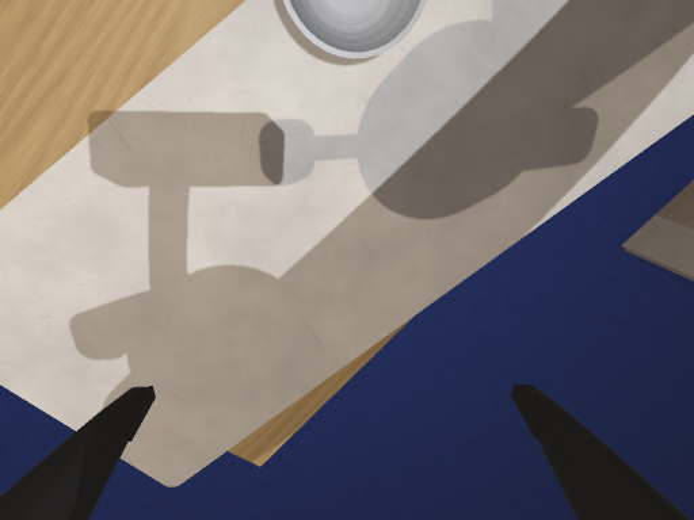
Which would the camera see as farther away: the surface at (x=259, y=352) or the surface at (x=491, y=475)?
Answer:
The surface at (x=491, y=475)
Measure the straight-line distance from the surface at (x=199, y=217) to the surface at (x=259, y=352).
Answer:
4.3 in
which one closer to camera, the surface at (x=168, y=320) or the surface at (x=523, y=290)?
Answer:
The surface at (x=168, y=320)
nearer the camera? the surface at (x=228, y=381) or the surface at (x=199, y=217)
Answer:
The surface at (x=199, y=217)
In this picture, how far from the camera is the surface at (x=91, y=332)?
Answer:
10.5 in
